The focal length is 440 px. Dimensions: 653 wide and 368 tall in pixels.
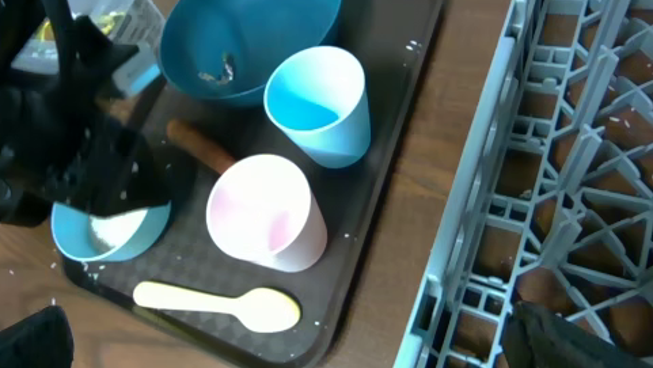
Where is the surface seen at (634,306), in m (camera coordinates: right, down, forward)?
(0.186, 0.074, 0.287)

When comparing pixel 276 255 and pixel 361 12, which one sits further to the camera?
pixel 361 12

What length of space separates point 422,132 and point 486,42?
0.101 m

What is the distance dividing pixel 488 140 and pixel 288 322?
19.6 centimetres

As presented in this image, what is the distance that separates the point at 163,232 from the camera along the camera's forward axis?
0.412m

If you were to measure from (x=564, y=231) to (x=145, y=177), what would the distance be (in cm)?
27.3

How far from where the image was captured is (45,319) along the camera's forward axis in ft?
0.267

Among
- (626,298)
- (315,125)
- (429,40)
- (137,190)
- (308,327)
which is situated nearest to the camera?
(626,298)

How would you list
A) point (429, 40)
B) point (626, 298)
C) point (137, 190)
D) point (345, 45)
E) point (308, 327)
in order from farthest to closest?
point (345, 45), point (429, 40), point (308, 327), point (137, 190), point (626, 298)

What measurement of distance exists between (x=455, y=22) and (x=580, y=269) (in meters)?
0.242

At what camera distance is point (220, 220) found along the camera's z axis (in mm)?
313

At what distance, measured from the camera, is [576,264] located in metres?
0.303

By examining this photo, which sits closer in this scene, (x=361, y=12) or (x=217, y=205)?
(x=217, y=205)

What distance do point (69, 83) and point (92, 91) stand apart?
0.018m

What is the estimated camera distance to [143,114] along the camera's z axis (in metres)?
0.486

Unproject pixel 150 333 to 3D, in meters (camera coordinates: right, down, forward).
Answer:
(-0.157, 0.133, 0.376)

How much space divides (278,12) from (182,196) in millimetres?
228

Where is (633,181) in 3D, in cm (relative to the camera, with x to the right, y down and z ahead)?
(20.0, -0.2, 31.0)

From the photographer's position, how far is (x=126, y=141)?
292 millimetres

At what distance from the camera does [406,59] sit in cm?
41.4

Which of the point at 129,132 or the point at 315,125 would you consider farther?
the point at 315,125

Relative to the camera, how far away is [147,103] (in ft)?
1.612

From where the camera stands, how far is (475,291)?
0.311 m
